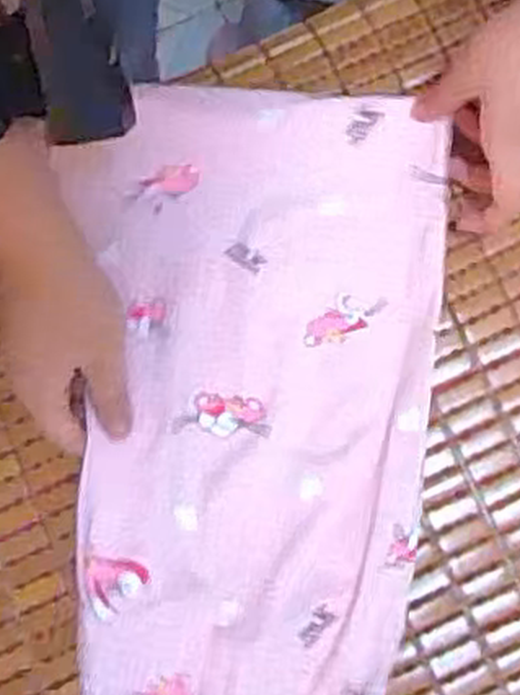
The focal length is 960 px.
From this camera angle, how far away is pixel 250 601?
0.512 meters

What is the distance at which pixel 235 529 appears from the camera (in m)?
0.518

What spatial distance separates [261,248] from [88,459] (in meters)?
0.147

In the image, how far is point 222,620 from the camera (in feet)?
1.672

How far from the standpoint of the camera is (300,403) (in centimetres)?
53.5

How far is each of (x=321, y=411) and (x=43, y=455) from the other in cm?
15.8

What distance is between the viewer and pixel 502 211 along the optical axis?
49.8 cm

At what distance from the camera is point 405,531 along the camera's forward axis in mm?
512

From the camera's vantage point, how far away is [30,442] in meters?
0.555

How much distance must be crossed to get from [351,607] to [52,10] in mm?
325

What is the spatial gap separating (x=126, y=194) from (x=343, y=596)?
249mm

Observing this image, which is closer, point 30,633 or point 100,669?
point 100,669

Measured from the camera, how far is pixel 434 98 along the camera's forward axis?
52.6 cm

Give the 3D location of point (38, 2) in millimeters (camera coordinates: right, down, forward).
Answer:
(-87, -136, 373)

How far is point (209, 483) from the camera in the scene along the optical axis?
20.56 inches

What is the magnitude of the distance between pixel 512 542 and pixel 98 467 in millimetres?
231

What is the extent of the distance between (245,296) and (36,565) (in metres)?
0.187

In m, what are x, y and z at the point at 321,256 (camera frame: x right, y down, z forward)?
(0.035, -0.052, 0.544)

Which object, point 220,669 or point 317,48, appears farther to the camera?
point 317,48

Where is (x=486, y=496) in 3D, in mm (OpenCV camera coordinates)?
(128, 84, 544)

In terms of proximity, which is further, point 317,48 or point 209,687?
point 317,48
